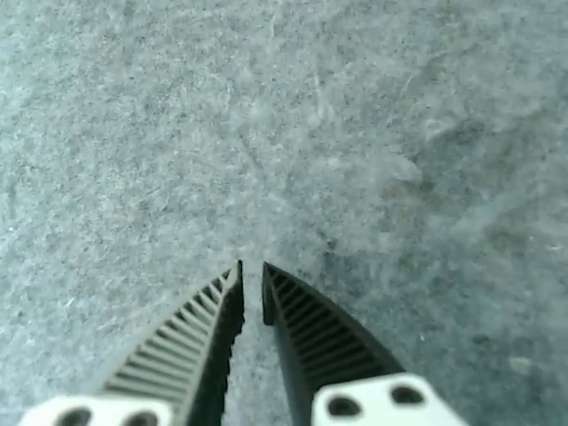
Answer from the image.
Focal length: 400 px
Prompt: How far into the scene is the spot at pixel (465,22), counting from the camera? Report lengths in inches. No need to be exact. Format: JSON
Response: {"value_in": 6}

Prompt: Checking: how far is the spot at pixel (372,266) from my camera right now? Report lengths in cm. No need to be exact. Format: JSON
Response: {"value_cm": 14}

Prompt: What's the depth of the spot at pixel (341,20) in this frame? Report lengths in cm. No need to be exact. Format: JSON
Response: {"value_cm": 17}

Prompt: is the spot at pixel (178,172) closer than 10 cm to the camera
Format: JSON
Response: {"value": false}

